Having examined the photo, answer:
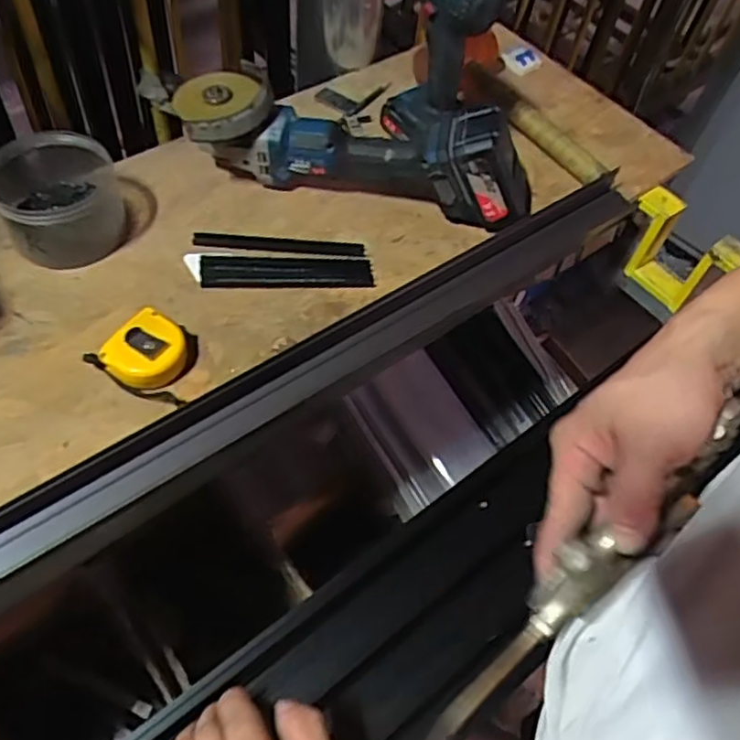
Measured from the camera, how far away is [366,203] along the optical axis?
754 millimetres

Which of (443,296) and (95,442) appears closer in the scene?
(95,442)

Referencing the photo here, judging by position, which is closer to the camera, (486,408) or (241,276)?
(241,276)

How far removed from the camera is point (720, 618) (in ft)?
0.941

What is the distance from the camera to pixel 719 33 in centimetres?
220.0

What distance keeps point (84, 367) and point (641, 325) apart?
169.1 centimetres

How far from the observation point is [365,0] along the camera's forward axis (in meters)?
0.838

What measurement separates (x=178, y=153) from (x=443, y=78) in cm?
31.1

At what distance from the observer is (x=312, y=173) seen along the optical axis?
2.399ft

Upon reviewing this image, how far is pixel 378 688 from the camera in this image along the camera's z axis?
0.476 meters

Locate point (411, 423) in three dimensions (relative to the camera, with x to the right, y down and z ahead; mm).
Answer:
(64, 84, 1066)

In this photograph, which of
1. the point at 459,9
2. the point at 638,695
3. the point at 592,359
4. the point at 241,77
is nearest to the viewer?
the point at 638,695

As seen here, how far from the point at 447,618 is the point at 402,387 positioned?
0.565 m

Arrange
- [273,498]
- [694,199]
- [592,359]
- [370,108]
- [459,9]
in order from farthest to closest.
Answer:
1. [592,359]
2. [694,199]
3. [273,498]
4. [370,108]
5. [459,9]

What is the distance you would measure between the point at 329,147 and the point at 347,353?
22.8 centimetres

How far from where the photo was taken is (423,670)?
0.482 meters

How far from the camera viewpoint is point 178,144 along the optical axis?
77.4 centimetres

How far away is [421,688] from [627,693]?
0.600 ft

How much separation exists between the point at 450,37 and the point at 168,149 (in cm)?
34.0

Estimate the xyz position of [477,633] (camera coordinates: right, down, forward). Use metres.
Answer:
(0.078, 0.190, 0.493)

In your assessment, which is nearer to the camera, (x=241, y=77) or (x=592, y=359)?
(x=241, y=77)

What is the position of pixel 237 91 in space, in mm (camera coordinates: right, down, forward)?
(-140, -294, 704)

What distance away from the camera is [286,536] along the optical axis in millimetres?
1110
